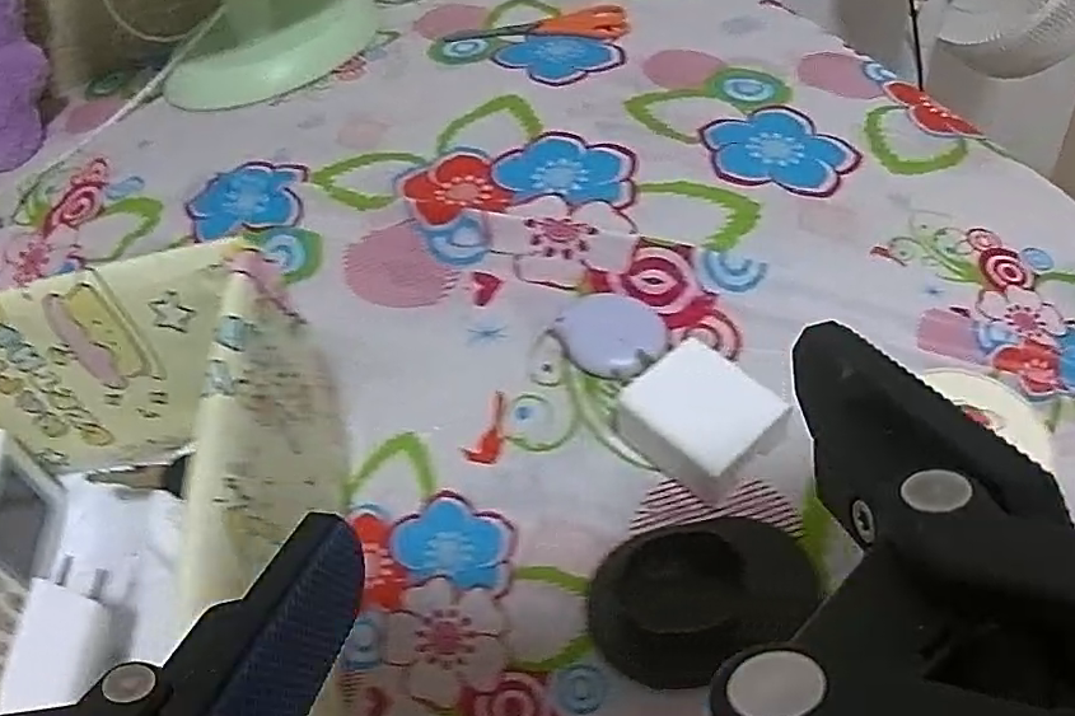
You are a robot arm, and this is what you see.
Check whether the width of the white charger block located at 692,415 is under 9.1 cm.
Answer: Yep
What's the depth to the white charger block located at 692,415, in cm?
Answer: About 25.3 cm
